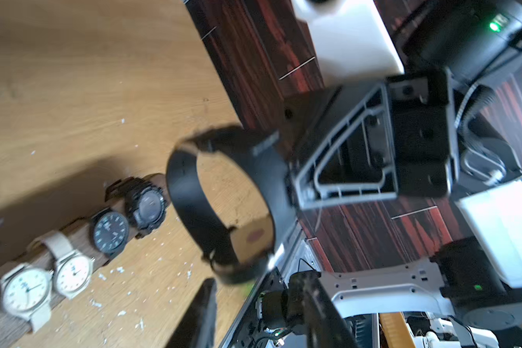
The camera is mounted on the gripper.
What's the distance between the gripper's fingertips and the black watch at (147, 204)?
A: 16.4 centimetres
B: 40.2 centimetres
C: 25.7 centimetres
C: 25.7 centimetres
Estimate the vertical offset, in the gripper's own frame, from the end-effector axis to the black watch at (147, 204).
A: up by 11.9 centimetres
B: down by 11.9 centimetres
B: down by 11.9 centimetres
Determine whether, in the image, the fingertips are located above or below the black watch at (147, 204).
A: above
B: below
B: below
